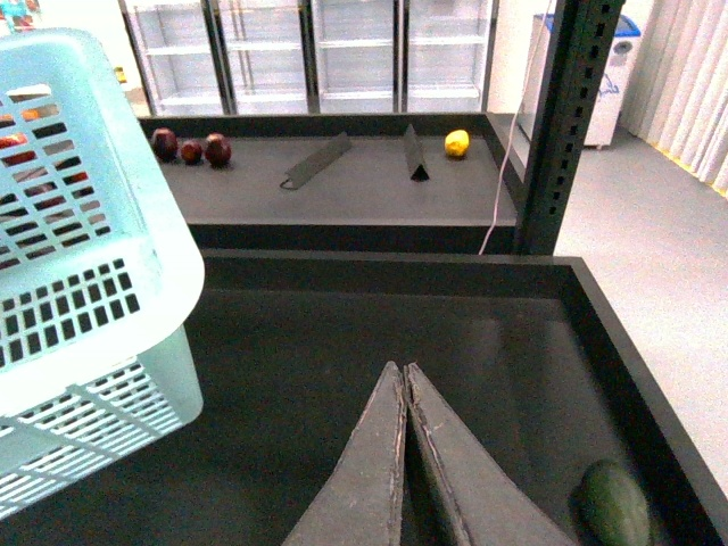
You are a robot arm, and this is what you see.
- nearer the camera, pixel (166, 187) or pixel (313, 167): pixel (166, 187)
- depth reading for pixel (214, 172): 47.7 in
- pixel (662, 407) range from camera: 19.6 in
